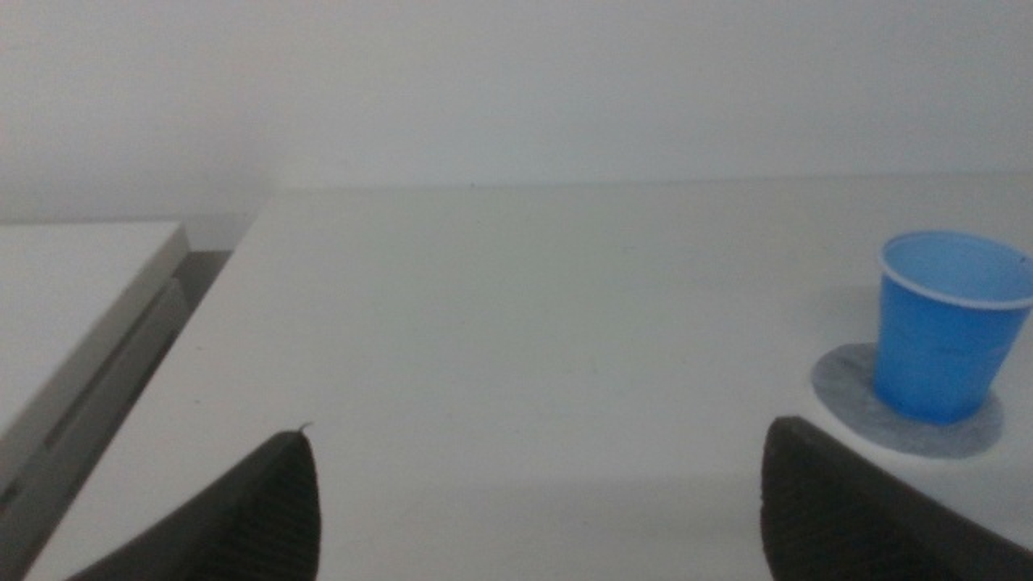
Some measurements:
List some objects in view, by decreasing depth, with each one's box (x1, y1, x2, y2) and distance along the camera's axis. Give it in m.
1. gray round coaster: [810, 344, 1004, 458]; 0.379 m
2. blue plastic cup: [875, 231, 1033, 424]; 0.309 m

